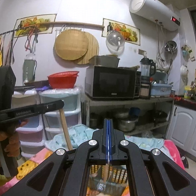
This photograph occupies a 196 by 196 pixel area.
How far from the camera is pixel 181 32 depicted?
1.084 m

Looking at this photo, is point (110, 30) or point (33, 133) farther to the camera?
point (110, 30)

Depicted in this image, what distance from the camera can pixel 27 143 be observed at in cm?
75.0

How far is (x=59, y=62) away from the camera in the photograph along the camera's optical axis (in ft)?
3.298

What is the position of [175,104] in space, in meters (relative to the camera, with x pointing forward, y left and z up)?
(1.101, -1.055, -0.095)

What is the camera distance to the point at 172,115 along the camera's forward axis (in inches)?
45.24

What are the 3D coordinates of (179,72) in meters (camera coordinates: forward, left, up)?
(1.214, -1.295, 0.403)

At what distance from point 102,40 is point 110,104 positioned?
77.4 centimetres

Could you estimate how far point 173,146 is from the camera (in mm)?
492

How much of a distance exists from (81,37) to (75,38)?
0.216ft

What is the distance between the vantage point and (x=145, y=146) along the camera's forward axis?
536 mm

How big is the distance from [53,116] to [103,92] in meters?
0.475

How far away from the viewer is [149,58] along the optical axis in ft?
4.295

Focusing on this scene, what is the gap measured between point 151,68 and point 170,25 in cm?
101.7

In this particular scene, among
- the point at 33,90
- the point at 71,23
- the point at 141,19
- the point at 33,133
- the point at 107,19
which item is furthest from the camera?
the point at 141,19

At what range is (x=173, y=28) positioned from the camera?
104.4 cm

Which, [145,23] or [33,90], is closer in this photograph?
[33,90]
